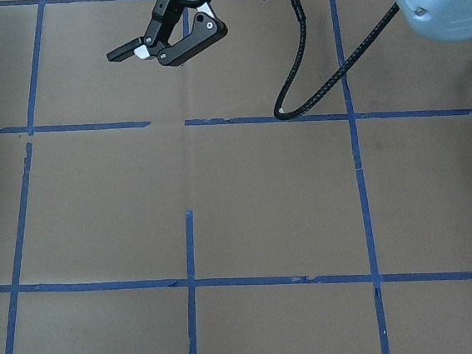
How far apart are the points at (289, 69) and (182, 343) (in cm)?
43.9
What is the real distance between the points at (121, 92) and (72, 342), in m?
0.371
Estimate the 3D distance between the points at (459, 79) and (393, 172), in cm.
19.3
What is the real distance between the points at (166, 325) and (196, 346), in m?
0.047
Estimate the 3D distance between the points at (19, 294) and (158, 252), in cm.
19.6
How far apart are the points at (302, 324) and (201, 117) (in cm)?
32.8
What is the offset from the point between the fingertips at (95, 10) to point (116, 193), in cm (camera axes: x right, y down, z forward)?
-1.2, 19.8, 31.9
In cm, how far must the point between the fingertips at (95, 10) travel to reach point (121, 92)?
39.0
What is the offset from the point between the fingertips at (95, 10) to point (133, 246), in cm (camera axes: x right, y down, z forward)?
1.4, 26.8, 28.6
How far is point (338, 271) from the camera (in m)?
0.781
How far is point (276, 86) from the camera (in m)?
0.899
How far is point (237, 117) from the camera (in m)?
0.880
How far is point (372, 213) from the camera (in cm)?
81.0
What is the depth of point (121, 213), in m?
0.831
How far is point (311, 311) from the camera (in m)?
0.765
